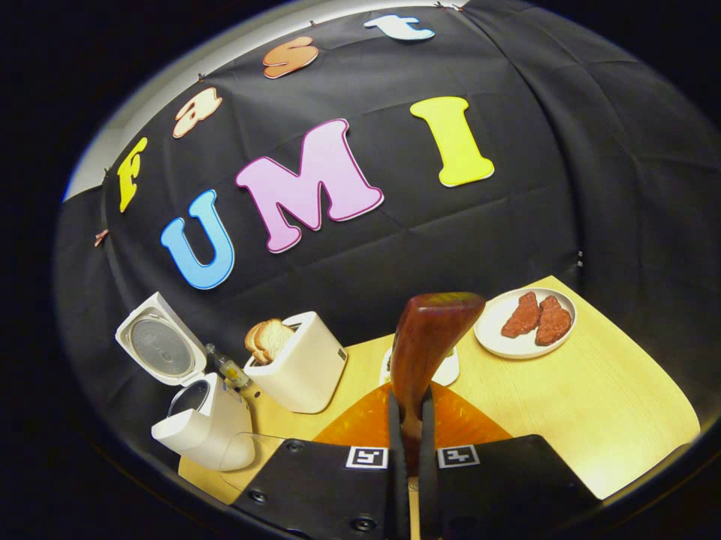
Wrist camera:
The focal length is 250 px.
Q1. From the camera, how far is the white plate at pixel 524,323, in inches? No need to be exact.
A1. 14 in

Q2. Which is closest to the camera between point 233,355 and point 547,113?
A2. Point 547,113

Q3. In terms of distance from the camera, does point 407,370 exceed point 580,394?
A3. Nope

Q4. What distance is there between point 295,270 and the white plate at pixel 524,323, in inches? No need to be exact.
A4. 24 in

